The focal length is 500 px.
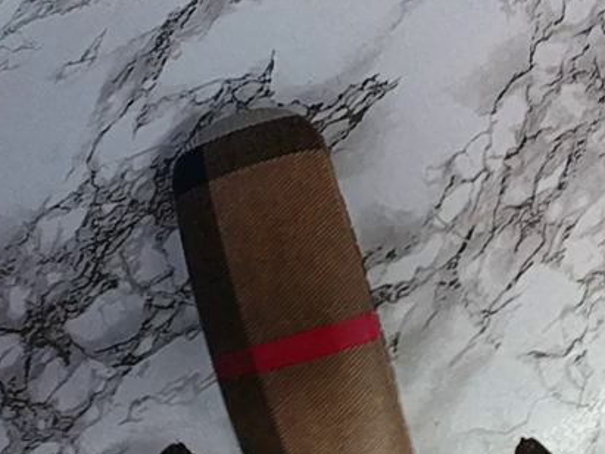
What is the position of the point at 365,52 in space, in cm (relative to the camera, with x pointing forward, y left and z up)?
(21.9, -2.8, 8.0)

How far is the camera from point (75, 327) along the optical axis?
20.4cm

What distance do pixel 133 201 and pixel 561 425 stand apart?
21.3cm

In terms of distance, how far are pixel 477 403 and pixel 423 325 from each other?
0.136 feet

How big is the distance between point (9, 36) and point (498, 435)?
317 millimetres

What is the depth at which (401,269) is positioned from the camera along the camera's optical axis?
0.662 ft

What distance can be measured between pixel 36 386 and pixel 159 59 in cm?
16.3

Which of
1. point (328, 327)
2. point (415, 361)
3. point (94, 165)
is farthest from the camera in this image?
point (94, 165)

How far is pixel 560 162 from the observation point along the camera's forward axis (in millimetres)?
206

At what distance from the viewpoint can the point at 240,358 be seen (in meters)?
0.17

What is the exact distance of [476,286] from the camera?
199mm

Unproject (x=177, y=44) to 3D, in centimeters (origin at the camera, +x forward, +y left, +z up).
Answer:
(22.5, 6.1, 8.7)

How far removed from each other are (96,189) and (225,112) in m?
0.07

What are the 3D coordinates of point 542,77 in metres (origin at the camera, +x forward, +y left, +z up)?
(0.213, -0.115, 0.072)

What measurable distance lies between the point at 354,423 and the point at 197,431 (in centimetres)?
7.3

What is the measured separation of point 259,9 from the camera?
0.23 meters

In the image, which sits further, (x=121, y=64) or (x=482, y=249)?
(x=121, y=64)

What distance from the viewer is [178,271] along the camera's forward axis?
0.21 metres

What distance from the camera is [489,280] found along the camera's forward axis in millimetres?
199

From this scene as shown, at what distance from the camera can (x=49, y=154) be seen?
21.9 cm

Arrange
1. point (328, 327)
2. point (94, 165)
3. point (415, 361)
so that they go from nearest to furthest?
point (328, 327) → point (415, 361) → point (94, 165)

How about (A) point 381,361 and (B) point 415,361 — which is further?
(B) point 415,361
